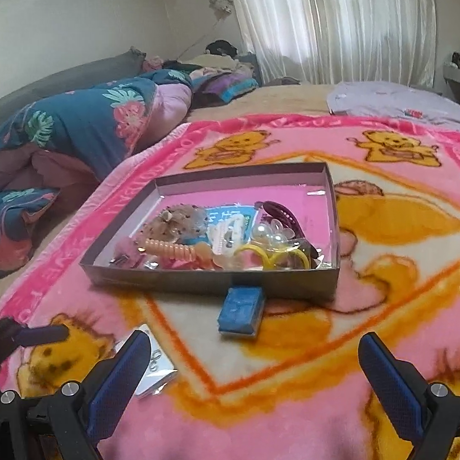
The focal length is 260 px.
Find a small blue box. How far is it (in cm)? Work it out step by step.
Position in the image: (241, 312)
Endpoints: (222, 307), (262, 314)
Size in the image = √((262 - 222)² + (314 - 307)²) = 41 px
Real size ≈ 3.4 cm
Depth = focal length · real size / size in the image = 260 · 3.4 / 41 = 21.6 cm
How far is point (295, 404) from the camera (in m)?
0.162
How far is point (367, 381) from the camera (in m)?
0.164
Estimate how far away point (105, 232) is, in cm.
32.5
